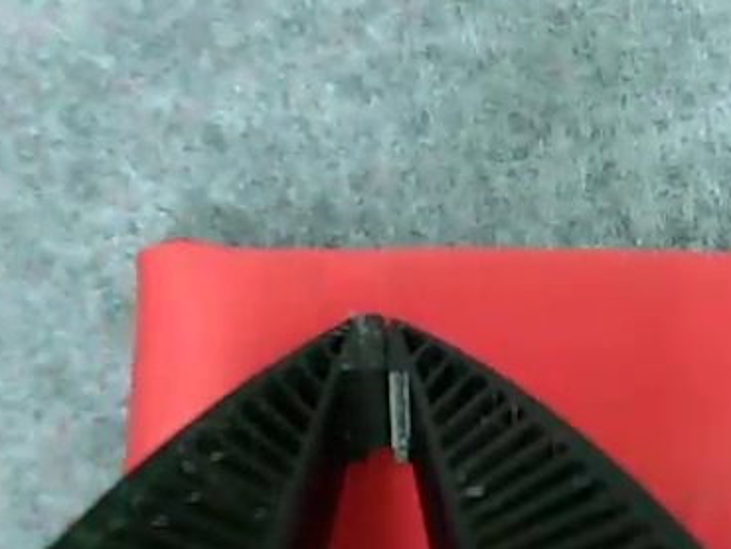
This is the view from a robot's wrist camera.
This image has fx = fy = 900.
Measured point to point, the surface at (690, 83) and the surface at (145, 230) are 101 mm apart.
The surface at (332, 397) has a depth from the camera of 113 mm.
From the look of it, the surface at (247, 538) is 92 mm from the camera.
In camera coordinates, the surface at (145, 230) has a depth of 140 mm.
The z-distance from the camera to the surface at (366, 166) is 148 mm.
The camera sees the surface at (690, 83) at a depth of 162 mm.
